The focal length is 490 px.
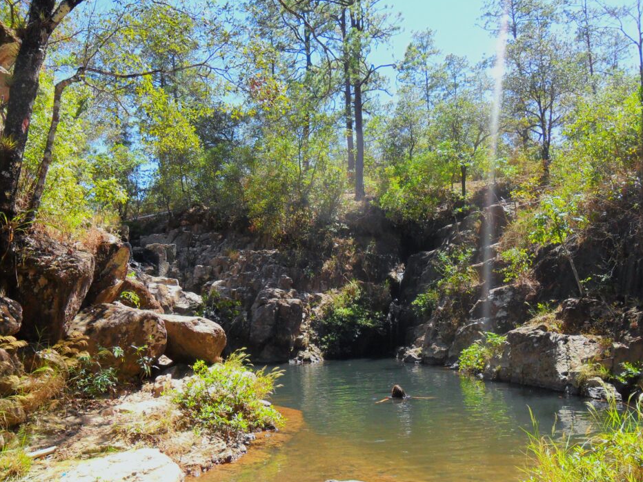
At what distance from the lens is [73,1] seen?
7.50 m

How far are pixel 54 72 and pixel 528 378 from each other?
1363cm

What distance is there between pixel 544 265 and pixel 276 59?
1013 centimetres

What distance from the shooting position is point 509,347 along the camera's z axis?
12532mm

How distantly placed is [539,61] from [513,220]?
846 centimetres

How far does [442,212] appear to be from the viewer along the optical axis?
2385cm

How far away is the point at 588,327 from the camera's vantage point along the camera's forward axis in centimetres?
1173

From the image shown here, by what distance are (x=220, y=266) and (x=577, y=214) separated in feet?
48.8

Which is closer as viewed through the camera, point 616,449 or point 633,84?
point 616,449

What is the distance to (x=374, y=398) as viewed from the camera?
10962 mm

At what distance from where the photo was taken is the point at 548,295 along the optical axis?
14103 mm

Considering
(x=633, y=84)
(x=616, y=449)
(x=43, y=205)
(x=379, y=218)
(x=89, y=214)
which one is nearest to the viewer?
(x=616, y=449)

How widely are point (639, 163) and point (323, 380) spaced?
10.6 m

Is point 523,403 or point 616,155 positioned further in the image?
point 616,155

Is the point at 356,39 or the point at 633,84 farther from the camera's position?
the point at 356,39

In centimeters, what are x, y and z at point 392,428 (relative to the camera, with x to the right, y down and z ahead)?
(118, 314, 811)

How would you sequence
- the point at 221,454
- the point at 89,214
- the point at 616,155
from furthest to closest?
1. the point at 616,155
2. the point at 89,214
3. the point at 221,454

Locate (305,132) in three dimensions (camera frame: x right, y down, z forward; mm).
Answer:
(-815, -5411, 24337)

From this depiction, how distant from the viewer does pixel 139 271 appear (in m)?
16.5

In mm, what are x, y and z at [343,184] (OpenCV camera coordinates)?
(1181, -2991, 25748)

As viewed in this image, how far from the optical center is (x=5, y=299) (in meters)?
6.45

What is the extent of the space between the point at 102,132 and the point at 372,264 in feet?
43.7

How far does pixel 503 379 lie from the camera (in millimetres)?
12517
